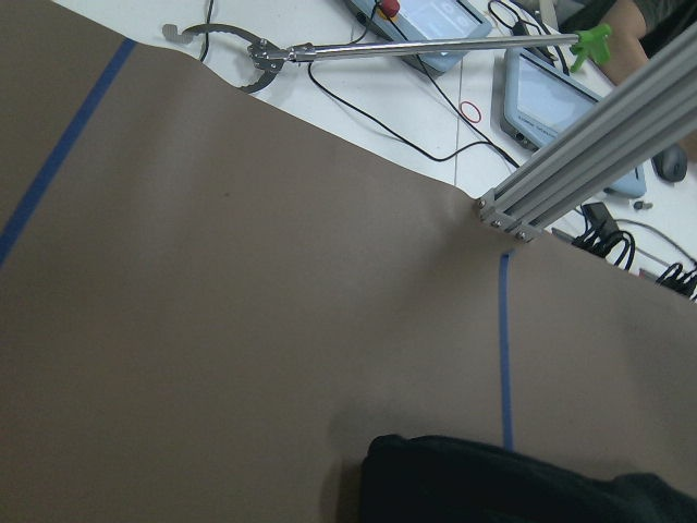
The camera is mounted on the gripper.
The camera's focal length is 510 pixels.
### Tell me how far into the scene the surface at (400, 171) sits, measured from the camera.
The camera is 51.1 cm from the surface at (400, 171).

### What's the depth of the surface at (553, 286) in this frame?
Looks like 53.7 cm.

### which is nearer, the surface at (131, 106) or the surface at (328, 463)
The nearer one is the surface at (328, 463).

